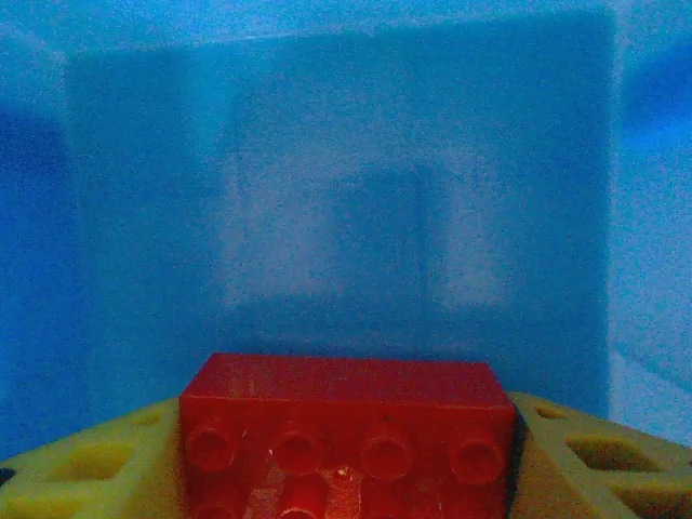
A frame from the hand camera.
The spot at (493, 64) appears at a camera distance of 0.094 metres.
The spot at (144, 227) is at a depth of 0.108 metres.
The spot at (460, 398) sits 0.081 metres from the camera.
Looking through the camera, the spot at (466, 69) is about 0.094 metres away.
